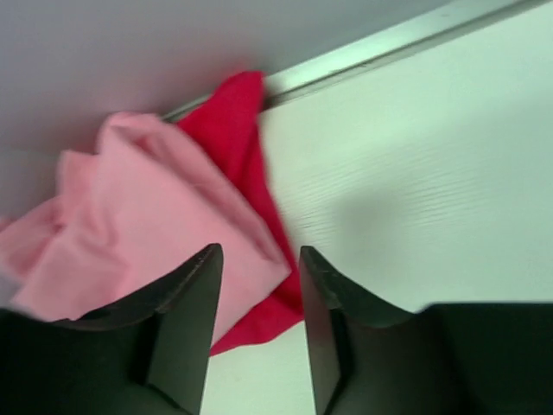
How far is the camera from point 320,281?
0.099 meters

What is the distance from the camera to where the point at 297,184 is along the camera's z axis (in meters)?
0.314

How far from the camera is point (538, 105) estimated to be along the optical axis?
0.825ft

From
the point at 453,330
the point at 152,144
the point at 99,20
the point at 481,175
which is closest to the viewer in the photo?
the point at 453,330

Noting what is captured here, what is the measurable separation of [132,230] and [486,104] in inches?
12.29

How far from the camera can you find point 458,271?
274 mm

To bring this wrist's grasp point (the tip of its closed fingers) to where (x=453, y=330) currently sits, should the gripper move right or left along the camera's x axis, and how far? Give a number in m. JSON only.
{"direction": "right", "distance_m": 0.023}

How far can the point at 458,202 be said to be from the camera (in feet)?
0.890

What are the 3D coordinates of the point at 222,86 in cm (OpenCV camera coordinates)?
(-4.4, -11.1, 29.5)

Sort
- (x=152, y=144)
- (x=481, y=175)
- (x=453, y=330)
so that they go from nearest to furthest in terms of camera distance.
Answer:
(x=453, y=330) < (x=481, y=175) < (x=152, y=144)

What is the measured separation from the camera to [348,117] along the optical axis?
0.297 metres

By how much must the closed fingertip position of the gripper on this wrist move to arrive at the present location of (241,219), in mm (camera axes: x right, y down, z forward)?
(-22, -12, 146)

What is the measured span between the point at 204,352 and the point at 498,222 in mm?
255

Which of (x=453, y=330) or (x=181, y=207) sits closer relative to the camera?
(x=453, y=330)

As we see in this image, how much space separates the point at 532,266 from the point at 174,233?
286 millimetres

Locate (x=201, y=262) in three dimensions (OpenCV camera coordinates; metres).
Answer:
(-0.025, 0.017, 0.118)

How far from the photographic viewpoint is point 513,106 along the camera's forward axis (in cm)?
25.7

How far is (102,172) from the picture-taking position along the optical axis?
294 mm

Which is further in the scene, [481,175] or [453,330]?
[481,175]

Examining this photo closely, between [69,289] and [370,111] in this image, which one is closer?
[370,111]

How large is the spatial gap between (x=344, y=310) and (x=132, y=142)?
10.48 inches

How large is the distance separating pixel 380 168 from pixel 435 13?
12.5 centimetres

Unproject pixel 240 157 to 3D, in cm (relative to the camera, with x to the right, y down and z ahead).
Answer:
(-2.9, -4.9, 30.2)

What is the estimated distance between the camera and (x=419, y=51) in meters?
0.276

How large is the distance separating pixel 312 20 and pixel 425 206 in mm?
169

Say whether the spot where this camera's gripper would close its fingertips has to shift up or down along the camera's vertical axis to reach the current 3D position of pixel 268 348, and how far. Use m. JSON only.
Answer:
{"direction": "down", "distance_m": 0.116}

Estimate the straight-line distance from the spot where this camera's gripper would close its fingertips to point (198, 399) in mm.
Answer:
65
